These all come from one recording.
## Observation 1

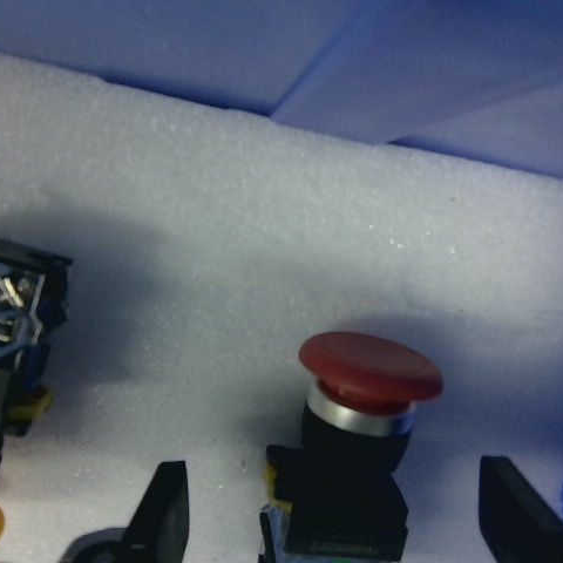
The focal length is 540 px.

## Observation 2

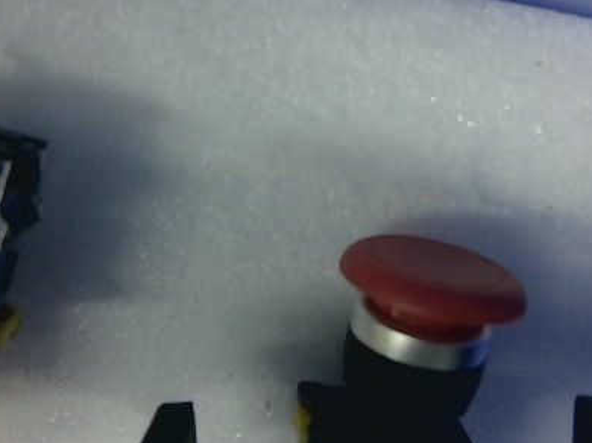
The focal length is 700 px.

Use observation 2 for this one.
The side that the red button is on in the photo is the right.
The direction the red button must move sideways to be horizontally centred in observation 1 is left.
